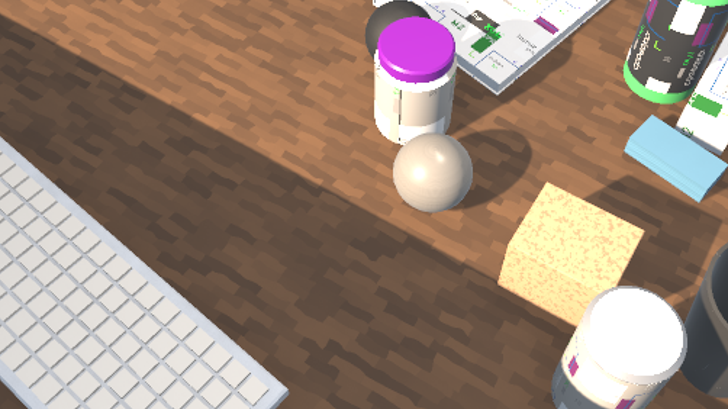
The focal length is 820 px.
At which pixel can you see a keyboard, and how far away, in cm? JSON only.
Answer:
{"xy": [77, 328], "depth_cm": 63.4}

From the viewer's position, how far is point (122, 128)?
0.752 m

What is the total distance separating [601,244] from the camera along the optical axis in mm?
603

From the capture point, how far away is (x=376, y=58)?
68.0 centimetres

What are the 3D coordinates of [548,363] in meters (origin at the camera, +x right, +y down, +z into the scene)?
(0.142, 0.121, 0.629)

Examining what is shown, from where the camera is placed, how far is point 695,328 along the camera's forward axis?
1.866ft

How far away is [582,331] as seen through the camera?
517 mm

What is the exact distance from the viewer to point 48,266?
2.172 feet

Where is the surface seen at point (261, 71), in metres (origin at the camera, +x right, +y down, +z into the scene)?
(-0.098, -0.128, 0.785)

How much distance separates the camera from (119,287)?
654 millimetres

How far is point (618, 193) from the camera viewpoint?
2.319ft
